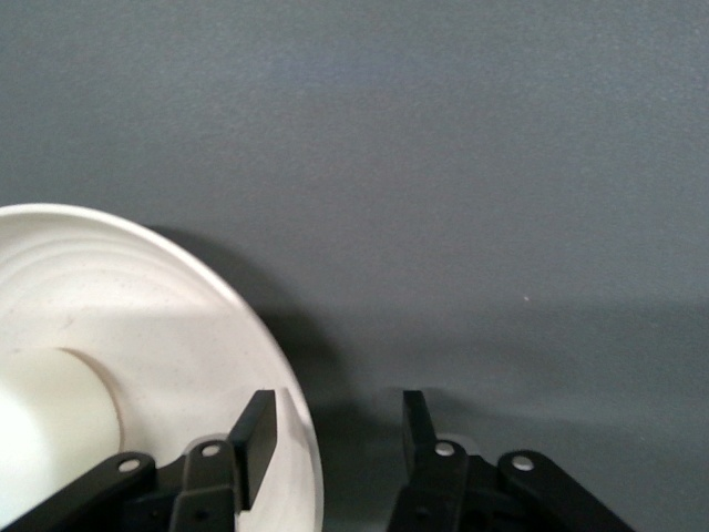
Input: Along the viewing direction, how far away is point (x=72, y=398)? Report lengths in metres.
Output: 0.167 m.
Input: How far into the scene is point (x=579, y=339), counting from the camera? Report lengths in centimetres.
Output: 15.4 cm.
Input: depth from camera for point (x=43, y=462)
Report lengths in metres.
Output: 0.149 m.
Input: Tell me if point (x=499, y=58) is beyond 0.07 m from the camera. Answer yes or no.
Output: Yes.
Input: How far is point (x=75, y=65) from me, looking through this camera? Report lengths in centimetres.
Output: 16.8 cm.
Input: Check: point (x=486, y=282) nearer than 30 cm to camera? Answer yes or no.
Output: Yes.
